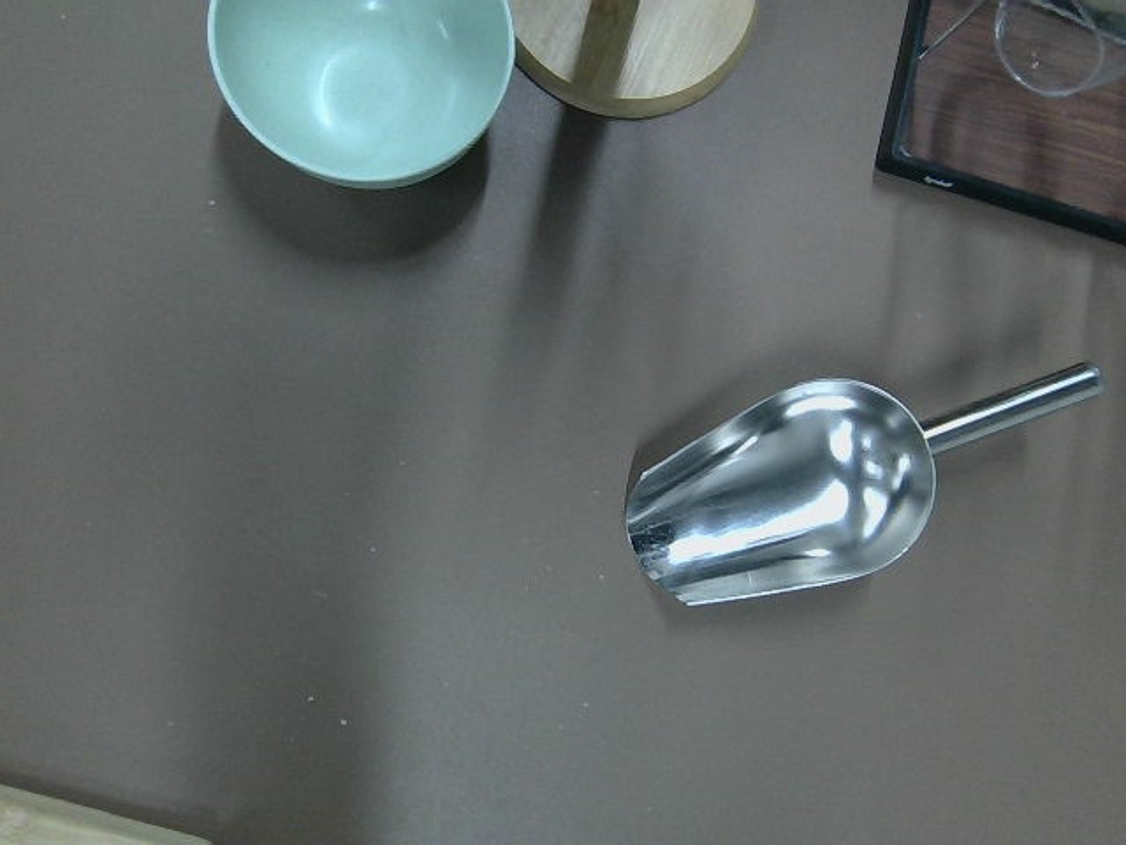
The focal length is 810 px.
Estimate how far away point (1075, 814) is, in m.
0.434
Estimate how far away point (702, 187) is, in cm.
43.5
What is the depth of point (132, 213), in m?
0.396
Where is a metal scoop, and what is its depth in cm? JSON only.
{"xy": [806, 492], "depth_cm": 40.4}
